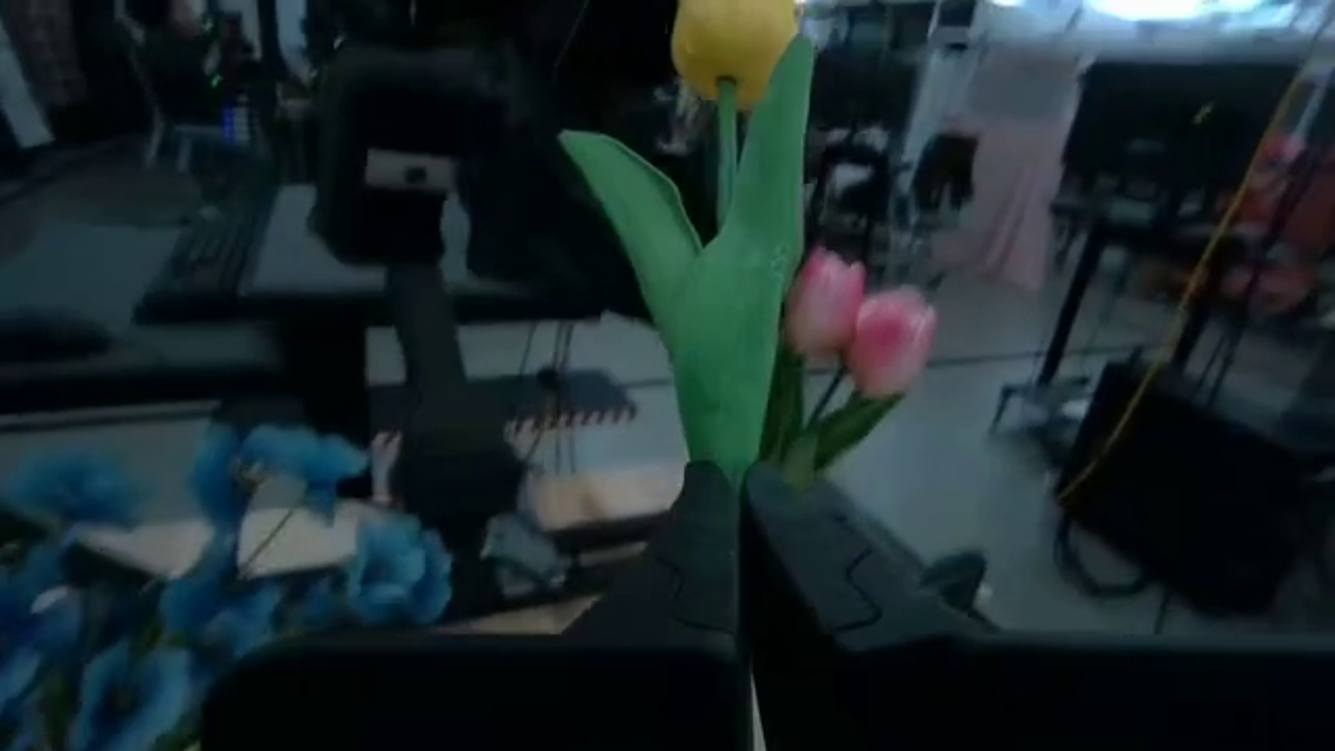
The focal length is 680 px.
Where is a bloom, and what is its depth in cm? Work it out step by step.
Position in the image: (897, 316)
Edges: (875, 397), (906, 288)
Size in pixels = sqrt((906 - 875)^2 + (397 - 288)^2) = 113 px
Physical size: about 4.9 cm
Depth = focal length * physical size / size in pixels = 680 * 4.9 / 113 = 29.5 cm
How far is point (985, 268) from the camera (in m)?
5.305
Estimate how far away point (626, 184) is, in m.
0.146
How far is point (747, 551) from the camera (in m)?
0.087
